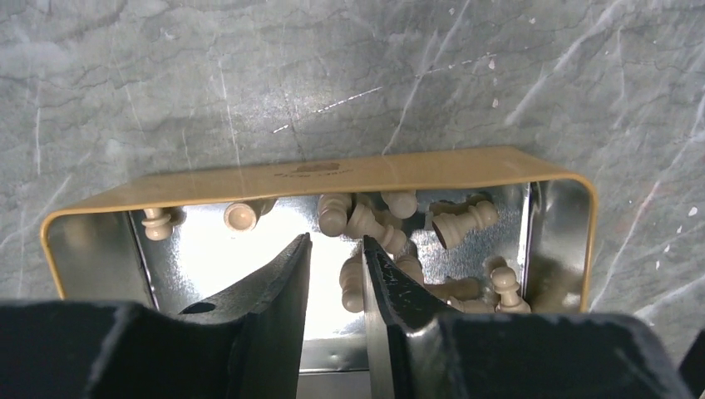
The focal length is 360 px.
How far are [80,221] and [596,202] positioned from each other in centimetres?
18.6

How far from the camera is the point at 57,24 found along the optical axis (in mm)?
148

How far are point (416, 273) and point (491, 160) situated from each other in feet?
0.208

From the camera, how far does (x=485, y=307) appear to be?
167 mm

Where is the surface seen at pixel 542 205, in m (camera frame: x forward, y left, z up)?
(0.163, -0.087, -0.002)

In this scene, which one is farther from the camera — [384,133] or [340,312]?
[340,312]

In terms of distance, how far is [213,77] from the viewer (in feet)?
0.504

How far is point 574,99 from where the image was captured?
154 mm

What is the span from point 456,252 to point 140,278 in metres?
0.157

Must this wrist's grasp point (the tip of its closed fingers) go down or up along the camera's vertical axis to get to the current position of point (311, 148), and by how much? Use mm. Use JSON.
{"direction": "up", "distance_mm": 41}

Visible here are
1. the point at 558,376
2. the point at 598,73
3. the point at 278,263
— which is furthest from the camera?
the point at 598,73

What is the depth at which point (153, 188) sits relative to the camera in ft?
0.459

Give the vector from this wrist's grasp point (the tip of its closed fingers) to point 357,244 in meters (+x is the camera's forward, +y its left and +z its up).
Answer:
(0.024, -0.009, -0.003)

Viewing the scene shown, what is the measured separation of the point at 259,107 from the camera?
0.157 m

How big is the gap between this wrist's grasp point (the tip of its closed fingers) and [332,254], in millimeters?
28

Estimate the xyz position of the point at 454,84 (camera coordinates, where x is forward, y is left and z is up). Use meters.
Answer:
(0.153, -0.044, 0.050)

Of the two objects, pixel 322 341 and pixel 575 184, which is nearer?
pixel 575 184

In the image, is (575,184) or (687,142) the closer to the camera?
(575,184)

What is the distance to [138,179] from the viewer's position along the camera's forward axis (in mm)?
162

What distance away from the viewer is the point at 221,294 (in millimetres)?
85

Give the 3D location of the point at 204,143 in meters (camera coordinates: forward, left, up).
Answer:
(0.162, 0.066, 0.026)

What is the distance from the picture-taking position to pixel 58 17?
0.147 metres

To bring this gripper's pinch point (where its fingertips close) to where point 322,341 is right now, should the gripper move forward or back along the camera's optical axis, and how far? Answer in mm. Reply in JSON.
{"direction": "forward", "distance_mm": 42}

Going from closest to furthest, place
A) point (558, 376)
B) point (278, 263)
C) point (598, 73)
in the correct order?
point (558, 376) < point (278, 263) < point (598, 73)

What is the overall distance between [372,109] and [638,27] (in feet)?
0.372

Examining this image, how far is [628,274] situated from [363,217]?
0.139 metres
